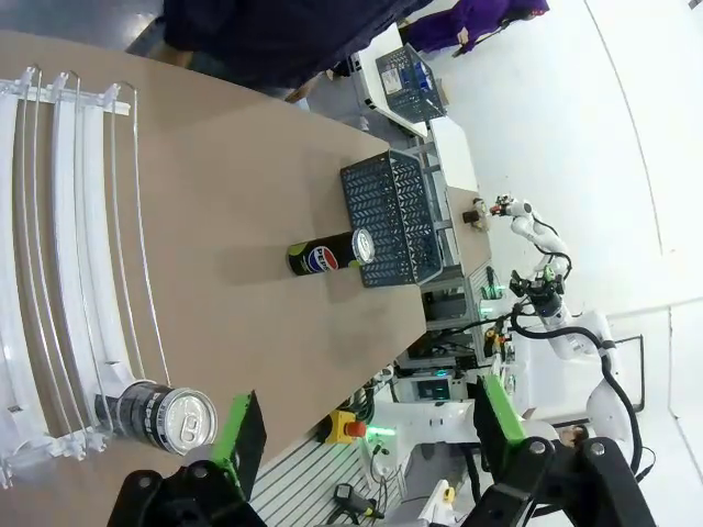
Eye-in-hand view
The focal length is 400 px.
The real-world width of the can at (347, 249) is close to 0.053 metres.
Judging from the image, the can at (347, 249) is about 0.150 metres long.
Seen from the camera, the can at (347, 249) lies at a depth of 0.606 metres.
